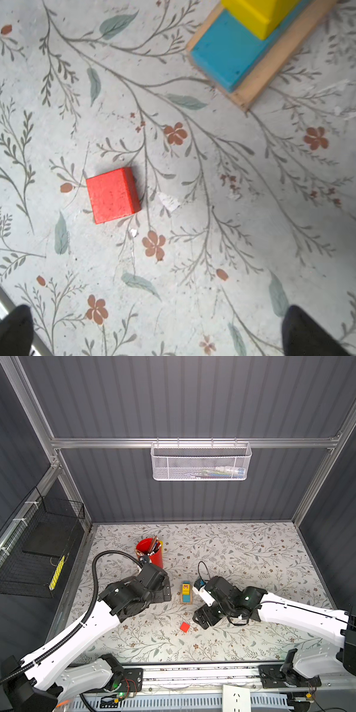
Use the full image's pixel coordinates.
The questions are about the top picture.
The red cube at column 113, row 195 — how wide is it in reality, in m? 0.033 m.
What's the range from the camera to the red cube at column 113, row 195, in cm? 19.3 cm.
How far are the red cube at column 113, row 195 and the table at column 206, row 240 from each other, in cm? 6.8 cm.
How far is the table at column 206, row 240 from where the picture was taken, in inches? 7.5 in.
